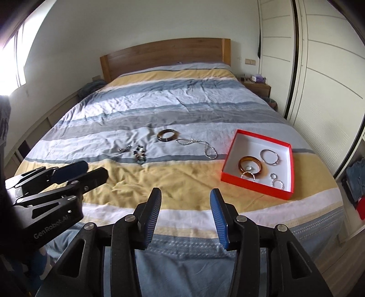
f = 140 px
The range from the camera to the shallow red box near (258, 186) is 30.9 cm.
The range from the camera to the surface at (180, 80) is 119.8 cm.
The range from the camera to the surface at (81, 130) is 65.0 cm.
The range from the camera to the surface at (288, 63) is 96.6 cm.
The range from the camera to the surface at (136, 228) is 6.9 cm.
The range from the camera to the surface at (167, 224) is 27.4 cm.
